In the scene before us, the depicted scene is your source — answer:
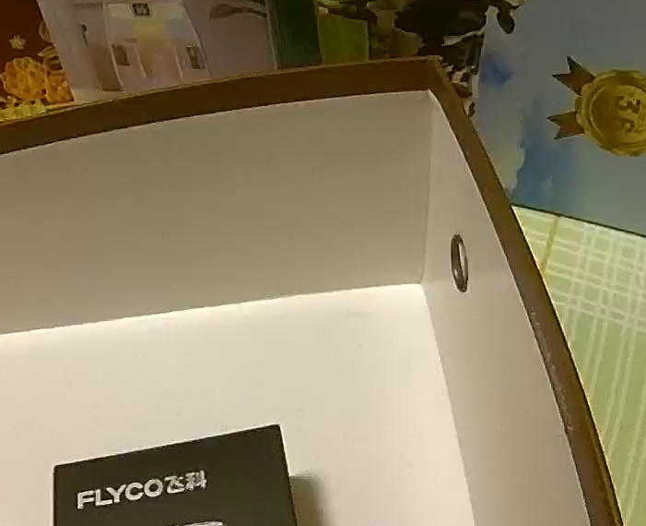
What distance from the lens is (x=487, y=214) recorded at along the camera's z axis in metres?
0.19

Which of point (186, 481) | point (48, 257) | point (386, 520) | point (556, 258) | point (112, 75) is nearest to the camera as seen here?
point (186, 481)

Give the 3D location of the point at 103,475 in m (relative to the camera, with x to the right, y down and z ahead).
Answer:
(-0.070, 0.069, 0.208)

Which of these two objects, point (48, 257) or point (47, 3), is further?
point (47, 3)

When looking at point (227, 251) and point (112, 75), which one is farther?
point (112, 75)

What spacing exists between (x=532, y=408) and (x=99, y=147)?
6.62 inches

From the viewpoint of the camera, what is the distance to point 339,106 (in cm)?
23.8

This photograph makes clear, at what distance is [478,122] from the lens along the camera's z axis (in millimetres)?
317

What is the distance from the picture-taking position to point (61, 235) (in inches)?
10.34

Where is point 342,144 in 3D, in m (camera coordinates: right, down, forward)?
(0.008, -0.043, 0.250)

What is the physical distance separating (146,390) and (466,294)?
140 mm

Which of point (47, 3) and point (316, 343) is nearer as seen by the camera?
point (316, 343)

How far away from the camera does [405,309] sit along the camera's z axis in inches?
11.93

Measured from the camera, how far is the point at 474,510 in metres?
0.24

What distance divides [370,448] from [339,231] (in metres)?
0.09

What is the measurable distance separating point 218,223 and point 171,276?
0.04 meters

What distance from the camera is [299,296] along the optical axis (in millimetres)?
309

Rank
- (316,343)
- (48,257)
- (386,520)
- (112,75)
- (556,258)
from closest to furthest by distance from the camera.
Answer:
(386,520) < (48,257) < (316,343) < (556,258) < (112,75)

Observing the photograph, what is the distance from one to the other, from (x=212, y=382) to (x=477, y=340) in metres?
0.12

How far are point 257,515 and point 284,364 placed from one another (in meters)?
0.10

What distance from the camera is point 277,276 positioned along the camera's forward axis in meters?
0.30

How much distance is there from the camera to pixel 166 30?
1.085ft

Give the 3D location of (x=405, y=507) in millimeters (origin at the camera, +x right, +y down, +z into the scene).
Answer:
(32, 88, 243)
